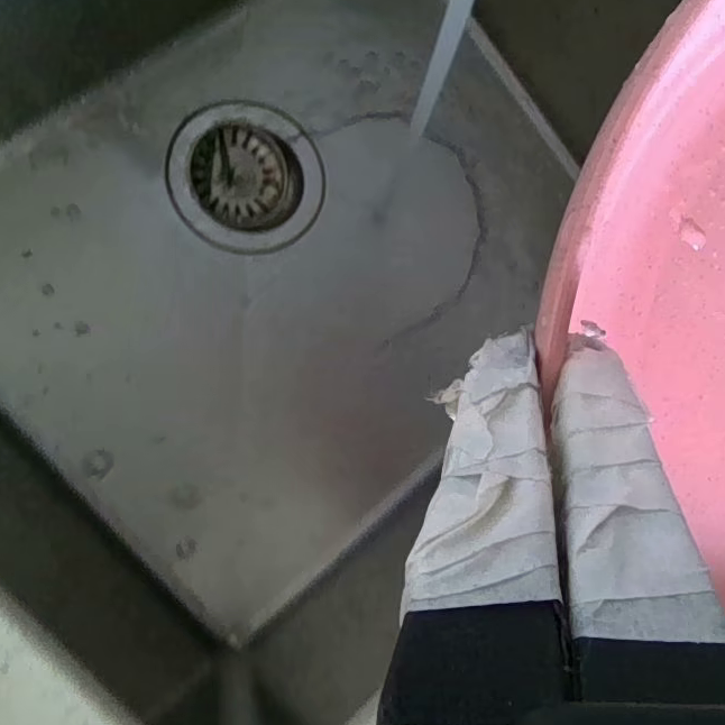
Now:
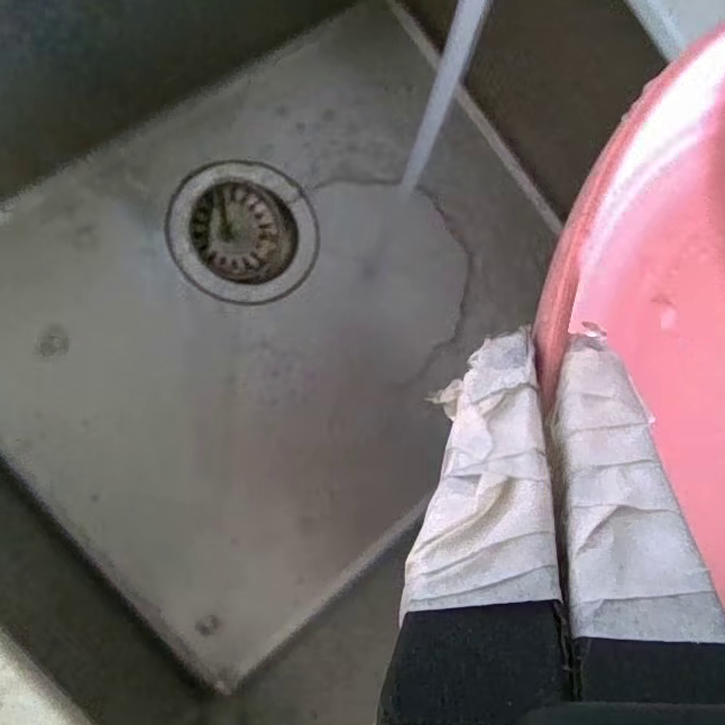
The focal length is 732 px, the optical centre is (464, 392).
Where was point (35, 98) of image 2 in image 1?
[20, 34]
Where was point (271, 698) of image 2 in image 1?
[283, 651]
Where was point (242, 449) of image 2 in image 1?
[250, 403]
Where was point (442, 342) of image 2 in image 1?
[454, 291]
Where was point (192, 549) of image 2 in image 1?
[202, 504]
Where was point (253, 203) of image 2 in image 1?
[255, 146]
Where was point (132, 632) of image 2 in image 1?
[144, 588]
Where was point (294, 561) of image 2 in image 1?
[305, 516]
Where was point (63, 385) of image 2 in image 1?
[65, 338]
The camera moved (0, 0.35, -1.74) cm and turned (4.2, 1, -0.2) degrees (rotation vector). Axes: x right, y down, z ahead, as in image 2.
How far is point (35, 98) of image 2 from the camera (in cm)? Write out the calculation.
Same point in image 1: (20, 34)
Lens distortion: small
With the camera's turn undone = (20, 34) rotated by (-4.2, -1, 0.2) degrees = (18, 93)
Disparity in x = 18 - 35 = -17 px
Pixels from centre = 18 - 464 = -446 px
Depth = (focal length * move right - pixels from centre * move ahead) / disparity = (732 * 0 - (-446) * (-1.74)) / (-17) = (0 - 776.04) / (-17) = -776.04 / (-17) = 45.6 cm
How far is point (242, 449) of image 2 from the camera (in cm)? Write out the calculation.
Same point in image 1: (250, 403)
Lens distortion: small
With the camera's turn undone = (250, 403) rotated by (-4.2, -1, 0.2) degrees = (235, 456)
Disparity in x = 235 - 242 = -7 px, too small to triangulate
Depth ≈ 56.6 cm
